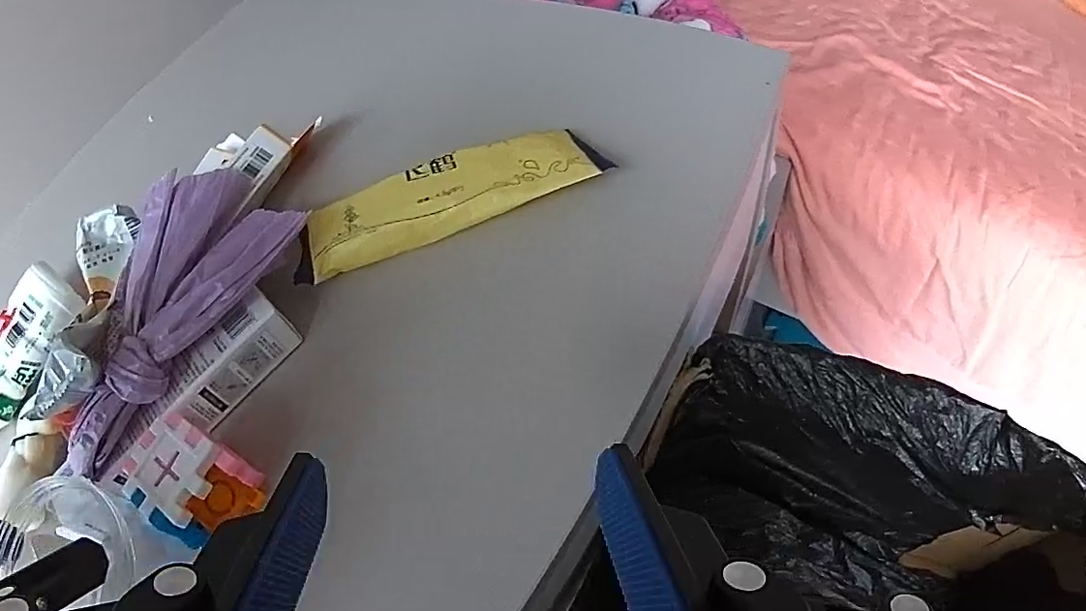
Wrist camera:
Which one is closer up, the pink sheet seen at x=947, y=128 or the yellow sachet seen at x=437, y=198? the yellow sachet
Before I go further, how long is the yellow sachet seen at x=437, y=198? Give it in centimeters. approximately 13.6 centimeters
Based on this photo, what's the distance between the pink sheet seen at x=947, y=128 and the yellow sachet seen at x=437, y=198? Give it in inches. approximately 30.1 inches
